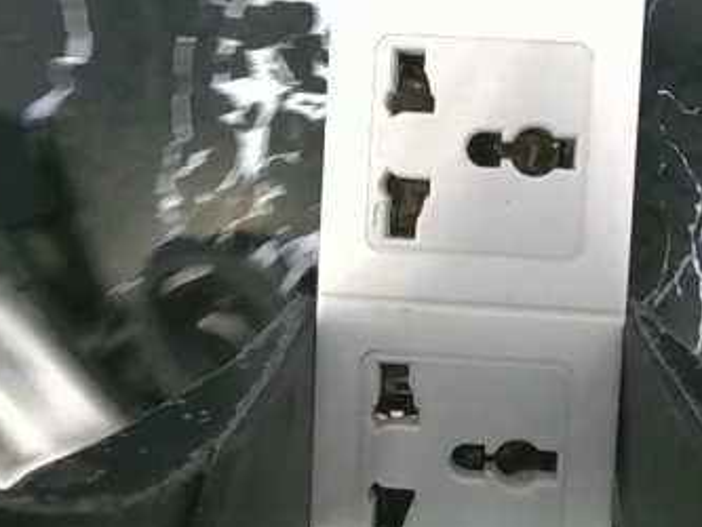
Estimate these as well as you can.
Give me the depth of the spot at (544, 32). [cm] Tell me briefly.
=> It's 12.4 cm away.
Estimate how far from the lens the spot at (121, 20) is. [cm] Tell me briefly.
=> Approximately 26.1 cm.
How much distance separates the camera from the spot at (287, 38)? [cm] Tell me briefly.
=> Somewhere near 25.1 cm.
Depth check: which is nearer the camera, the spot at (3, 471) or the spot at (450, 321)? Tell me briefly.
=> The spot at (450, 321) sits closer.
